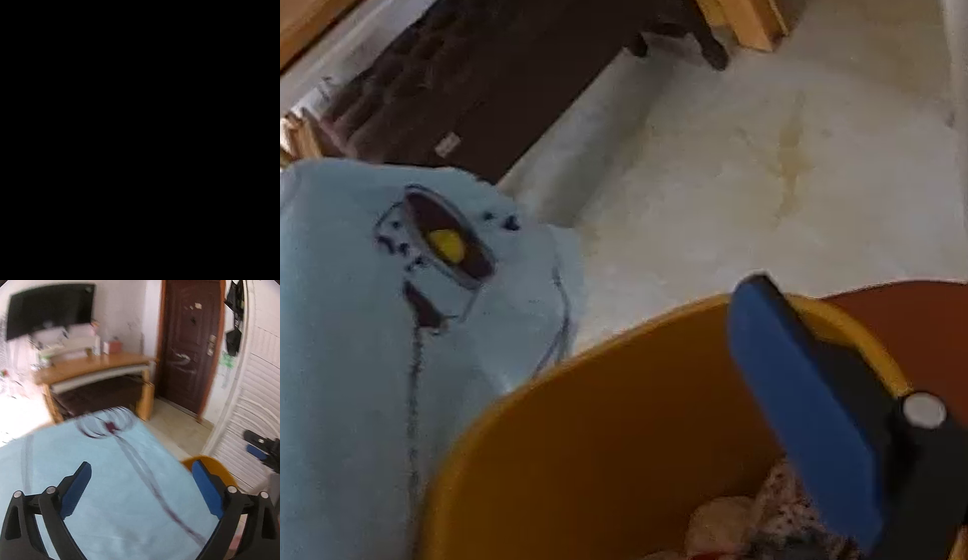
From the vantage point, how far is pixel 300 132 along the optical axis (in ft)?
4.199

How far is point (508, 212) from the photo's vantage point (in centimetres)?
46.8

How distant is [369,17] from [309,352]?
2.666ft

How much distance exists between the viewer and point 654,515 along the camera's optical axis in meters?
0.418

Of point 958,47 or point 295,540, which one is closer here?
point 295,540

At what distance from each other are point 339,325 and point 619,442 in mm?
172

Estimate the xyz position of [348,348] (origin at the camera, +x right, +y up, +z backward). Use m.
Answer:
(-0.127, -0.037, -0.272)

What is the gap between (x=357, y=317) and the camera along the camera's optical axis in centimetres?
29.8

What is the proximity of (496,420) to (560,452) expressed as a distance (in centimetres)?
5.3

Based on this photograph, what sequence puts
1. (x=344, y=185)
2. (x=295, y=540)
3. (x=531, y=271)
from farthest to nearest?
(x=531, y=271), (x=344, y=185), (x=295, y=540)

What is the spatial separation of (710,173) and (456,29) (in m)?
0.597

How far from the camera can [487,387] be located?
420mm

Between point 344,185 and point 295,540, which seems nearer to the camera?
point 295,540

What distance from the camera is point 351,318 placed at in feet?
0.950

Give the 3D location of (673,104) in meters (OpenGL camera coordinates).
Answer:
(0.124, 0.414, -1.452)

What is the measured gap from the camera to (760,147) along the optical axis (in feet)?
4.073

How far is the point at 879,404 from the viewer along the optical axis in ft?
0.276

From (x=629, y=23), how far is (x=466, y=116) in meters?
0.399

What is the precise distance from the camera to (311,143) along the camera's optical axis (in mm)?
1190

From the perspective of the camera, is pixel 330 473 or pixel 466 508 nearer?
pixel 330 473

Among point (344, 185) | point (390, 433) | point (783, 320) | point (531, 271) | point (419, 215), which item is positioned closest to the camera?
point (783, 320)

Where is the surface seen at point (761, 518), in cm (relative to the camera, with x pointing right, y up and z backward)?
(9.8, -16.4, -38.9)

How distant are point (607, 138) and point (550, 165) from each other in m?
0.165
